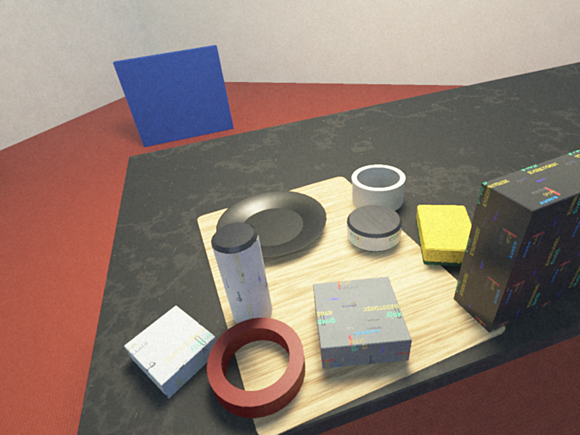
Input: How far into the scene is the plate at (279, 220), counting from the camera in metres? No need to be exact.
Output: Around 0.63 meters.
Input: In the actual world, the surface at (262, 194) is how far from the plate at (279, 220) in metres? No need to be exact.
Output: 0.08 meters or so.
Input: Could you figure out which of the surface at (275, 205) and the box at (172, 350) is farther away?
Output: The surface at (275, 205), by depth.
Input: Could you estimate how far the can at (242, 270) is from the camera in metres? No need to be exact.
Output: Approximately 0.39 meters.
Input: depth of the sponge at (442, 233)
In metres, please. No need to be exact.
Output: 0.51 meters.
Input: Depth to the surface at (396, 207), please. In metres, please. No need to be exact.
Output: Around 0.62 meters.
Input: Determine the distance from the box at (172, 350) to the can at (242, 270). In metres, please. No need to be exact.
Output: Close to 0.13 meters.
